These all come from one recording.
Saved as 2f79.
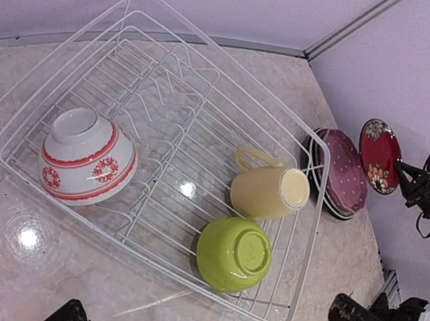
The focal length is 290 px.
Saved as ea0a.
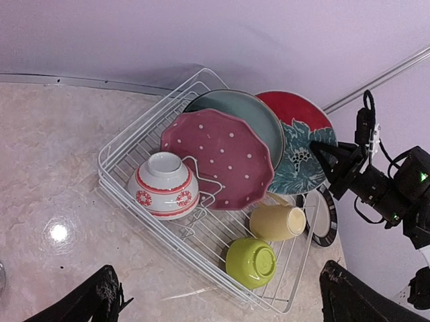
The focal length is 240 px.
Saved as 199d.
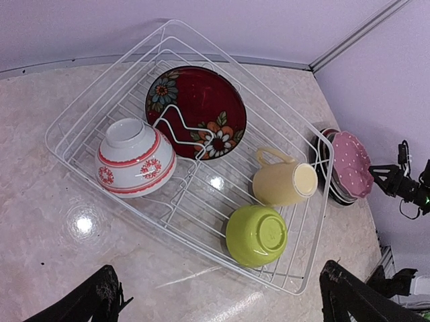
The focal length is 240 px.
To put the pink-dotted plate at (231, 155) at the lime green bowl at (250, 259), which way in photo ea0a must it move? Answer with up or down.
down
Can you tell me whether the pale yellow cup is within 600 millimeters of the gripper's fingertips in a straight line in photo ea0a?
yep
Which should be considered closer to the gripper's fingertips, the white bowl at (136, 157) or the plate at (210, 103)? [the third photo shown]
the white bowl
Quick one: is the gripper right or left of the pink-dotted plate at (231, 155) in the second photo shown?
left
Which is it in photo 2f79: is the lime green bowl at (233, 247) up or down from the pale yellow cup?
down
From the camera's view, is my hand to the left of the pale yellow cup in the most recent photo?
yep
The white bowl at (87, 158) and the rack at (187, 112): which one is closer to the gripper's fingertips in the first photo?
the white bowl
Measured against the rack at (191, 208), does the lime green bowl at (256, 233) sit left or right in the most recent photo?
right
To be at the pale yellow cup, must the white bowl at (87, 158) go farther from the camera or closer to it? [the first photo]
farther
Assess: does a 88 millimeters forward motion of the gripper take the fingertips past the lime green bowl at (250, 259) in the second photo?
nope
